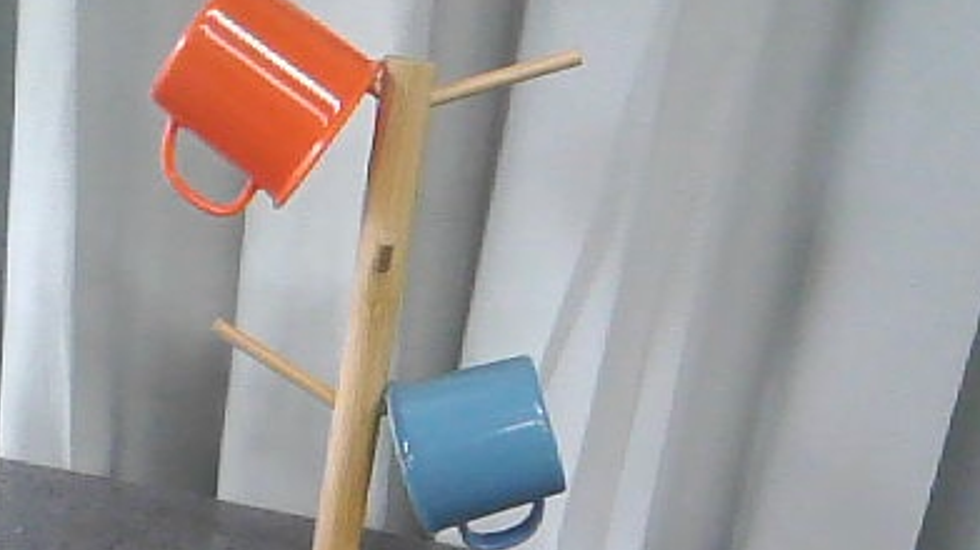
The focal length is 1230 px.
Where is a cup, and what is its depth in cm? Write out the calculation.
Position in the image: (473, 431)
Edges: (404, 477), (557, 441)
Size in the image = sqrt((557 - 404)^2 + (477 - 441)^2) = 157 px
True size: about 6.9 cm
Distance = focal length * true size / size in the image = 1230 * 6.9 / 157 = 54.1 cm
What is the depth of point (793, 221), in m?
0.670
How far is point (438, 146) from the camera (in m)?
0.684
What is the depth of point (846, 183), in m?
0.644
